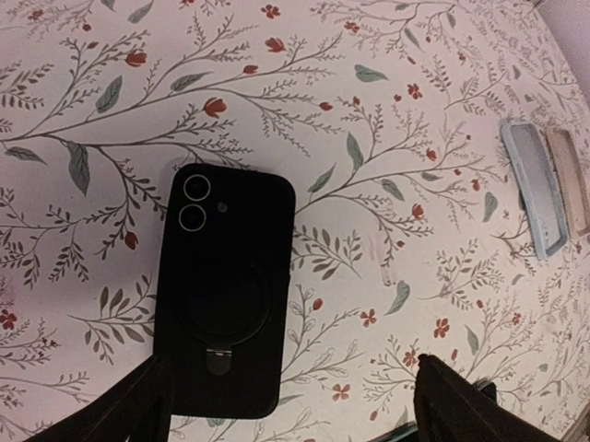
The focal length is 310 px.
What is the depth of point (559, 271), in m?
0.273
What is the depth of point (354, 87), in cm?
23.2
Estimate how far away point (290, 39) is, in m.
0.225
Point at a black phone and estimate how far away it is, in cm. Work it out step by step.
Pixel: (228, 230)
Edge pixels: (157, 286), (287, 297)
Size in the image = sqrt((287 - 157)^2 + (297 - 286)^2) = 130 px
Physical size: about 7.5 cm
Depth = focal length * physical size / size in the image = 310 * 7.5 / 130 = 17.9 cm
